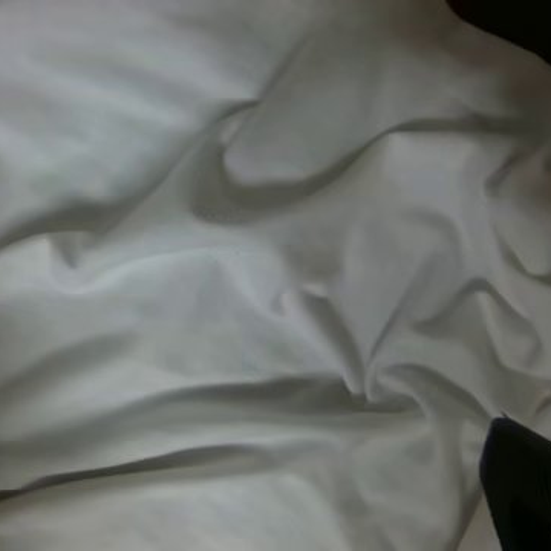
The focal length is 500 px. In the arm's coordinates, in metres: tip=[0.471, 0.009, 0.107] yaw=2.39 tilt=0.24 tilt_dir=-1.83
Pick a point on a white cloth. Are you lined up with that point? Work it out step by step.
White cloth: pixel (172, 228)
Spot straight below the gripper: (271, 298)
Error right in the image ≈ -0.041 m
Error up in the image ≈ 0.028 m
Image right, in the arm's axes = (cos(yaw), sin(yaw)) = (cos(2.39), sin(2.39)) = (-0.731, 0.683)
Image up, in the arm's axes = (-sin(yaw), cos(yaw)) = (-0.683, -0.731)
Move = error right × image right + error up × image up = -0.041 × (-0.731, 0.683) + 0.028 × (-0.683, -0.731) = (0.011, -0.048) m
Goal = tip + move = (0.471, 0.009) + (0.011, -0.048) = (0.482, -0.039) m
Length of the move = √(0.011² + (-0.048)²) = 0.049 m
Lined up (within 0.02 m)? 0.049 ≥ 0.02, so no
